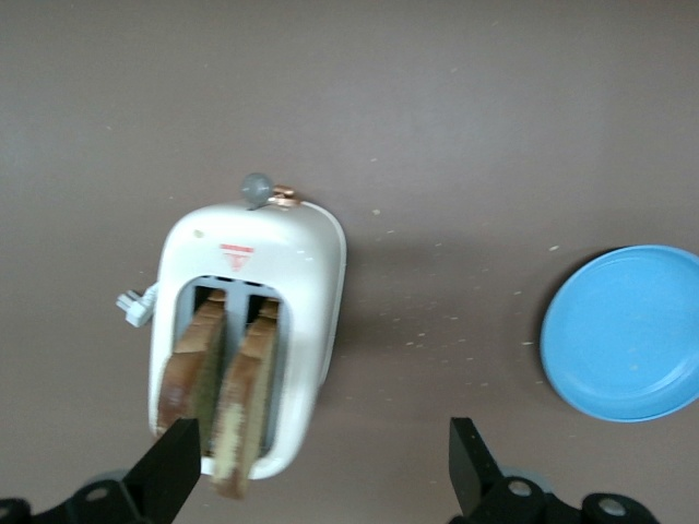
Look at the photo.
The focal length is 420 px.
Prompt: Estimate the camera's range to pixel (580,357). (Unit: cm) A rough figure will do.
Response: 47 cm

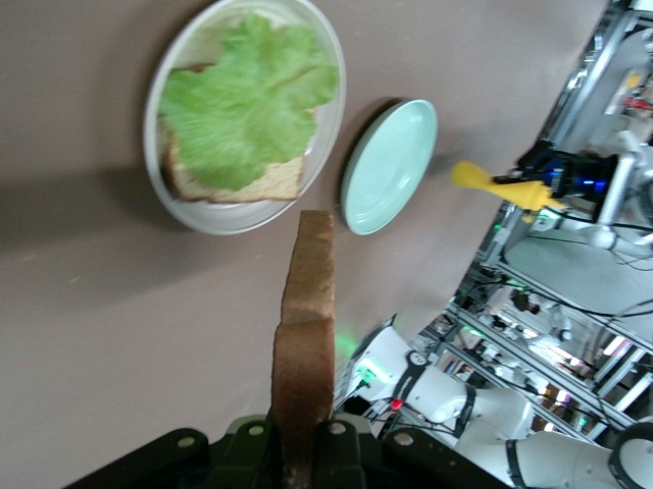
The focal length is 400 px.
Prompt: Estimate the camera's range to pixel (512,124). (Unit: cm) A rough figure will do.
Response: 103 cm

